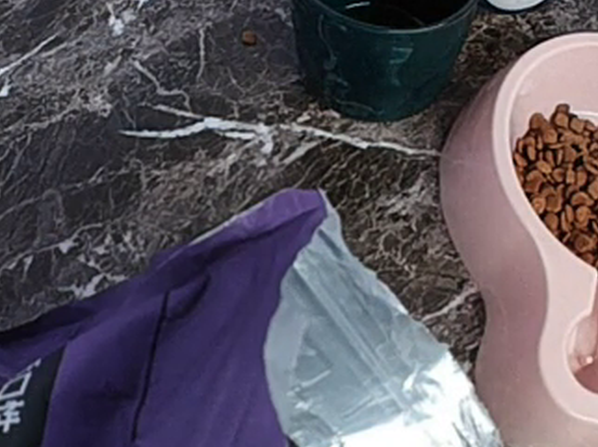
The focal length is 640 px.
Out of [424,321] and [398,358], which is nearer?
[398,358]

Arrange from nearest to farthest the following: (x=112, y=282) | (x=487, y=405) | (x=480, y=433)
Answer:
(x=480, y=433), (x=487, y=405), (x=112, y=282)

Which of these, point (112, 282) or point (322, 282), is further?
point (112, 282)

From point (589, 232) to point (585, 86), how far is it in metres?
0.080

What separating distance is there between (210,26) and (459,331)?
0.216 meters

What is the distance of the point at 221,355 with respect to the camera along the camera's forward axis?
4.23 inches

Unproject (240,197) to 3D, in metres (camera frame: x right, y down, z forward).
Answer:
(-0.029, -0.013, 0.315)

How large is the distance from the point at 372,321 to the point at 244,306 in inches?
2.10

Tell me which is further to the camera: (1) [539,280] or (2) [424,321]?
(2) [424,321]

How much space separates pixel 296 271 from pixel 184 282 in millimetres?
26

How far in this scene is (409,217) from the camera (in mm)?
310

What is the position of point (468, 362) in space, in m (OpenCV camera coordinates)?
(0.079, 0.064, 0.284)

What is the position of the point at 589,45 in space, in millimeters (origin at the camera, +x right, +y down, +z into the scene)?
(145, -88, 287)

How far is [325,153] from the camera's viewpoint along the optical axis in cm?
32.3

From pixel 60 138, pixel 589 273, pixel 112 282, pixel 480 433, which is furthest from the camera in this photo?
pixel 60 138

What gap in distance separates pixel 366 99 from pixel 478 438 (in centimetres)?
17.9

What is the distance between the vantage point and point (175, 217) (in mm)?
312

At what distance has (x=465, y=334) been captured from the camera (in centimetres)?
28.8

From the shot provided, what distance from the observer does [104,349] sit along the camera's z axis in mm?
117

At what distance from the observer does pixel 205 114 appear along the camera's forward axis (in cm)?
33.4

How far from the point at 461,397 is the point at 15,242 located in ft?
0.780

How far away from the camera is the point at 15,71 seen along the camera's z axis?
0.349m

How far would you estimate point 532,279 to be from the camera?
254 millimetres
